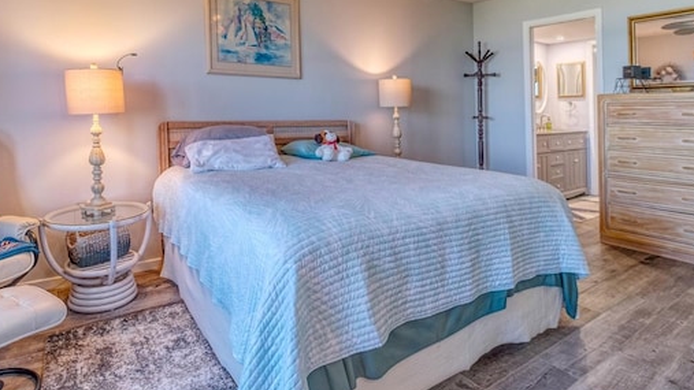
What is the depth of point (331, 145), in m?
3.314
